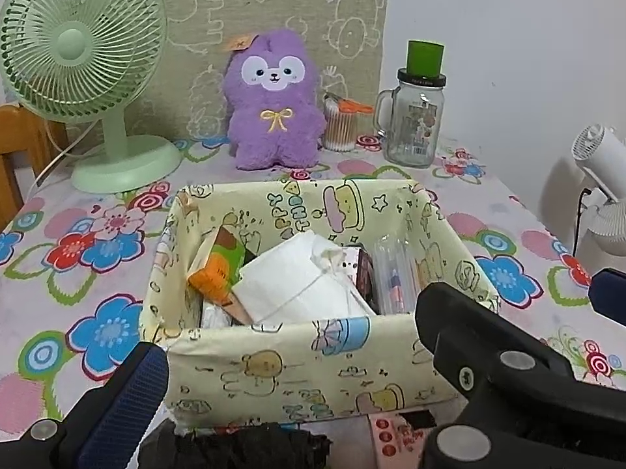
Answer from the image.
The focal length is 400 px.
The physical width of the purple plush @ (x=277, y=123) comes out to 124 mm.
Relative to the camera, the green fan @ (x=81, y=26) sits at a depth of 326 mm.
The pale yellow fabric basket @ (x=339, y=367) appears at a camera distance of 205 mm.
